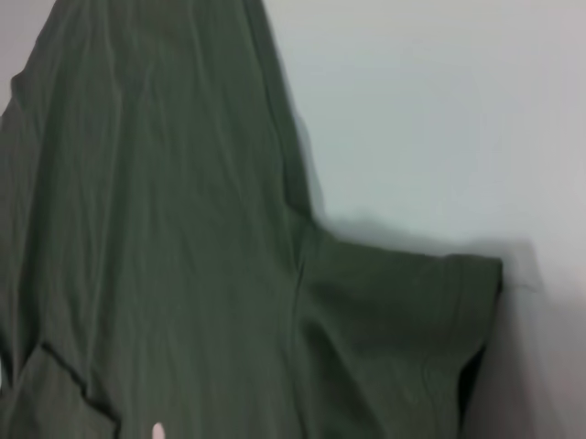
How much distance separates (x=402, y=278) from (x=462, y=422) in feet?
0.181

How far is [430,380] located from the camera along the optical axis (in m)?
0.196

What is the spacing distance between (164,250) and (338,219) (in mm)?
160

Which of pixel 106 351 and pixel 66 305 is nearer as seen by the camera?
pixel 106 351

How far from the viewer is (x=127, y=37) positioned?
0.447 meters

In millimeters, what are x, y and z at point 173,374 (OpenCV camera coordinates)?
(-78, 95, 347)

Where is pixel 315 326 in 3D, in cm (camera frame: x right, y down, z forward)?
(0.7, 4.6, 24.0)

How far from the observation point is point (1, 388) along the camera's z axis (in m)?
0.575

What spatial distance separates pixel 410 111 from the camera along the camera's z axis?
0.763ft

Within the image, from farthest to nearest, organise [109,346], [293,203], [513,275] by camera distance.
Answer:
1. [109,346]
2. [293,203]
3. [513,275]

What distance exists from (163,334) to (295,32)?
20.4 centimetres

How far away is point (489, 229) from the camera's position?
0.659 ft

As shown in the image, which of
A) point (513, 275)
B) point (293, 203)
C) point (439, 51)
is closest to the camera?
point (513, 275)

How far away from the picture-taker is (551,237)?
0.606 ft

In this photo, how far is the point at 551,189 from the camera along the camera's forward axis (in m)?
0.186

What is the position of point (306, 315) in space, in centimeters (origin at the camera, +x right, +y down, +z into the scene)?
(0.3, 4.2, 24.4)

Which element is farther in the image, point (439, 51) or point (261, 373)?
point (261, 373)

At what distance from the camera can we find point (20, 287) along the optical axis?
54.5cm

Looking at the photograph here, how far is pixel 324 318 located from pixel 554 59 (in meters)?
0.130

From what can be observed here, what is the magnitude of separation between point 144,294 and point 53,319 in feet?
0.551

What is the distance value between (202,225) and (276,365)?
106 mm

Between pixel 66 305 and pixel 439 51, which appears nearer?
pixel 439 51

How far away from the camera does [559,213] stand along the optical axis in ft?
0.602
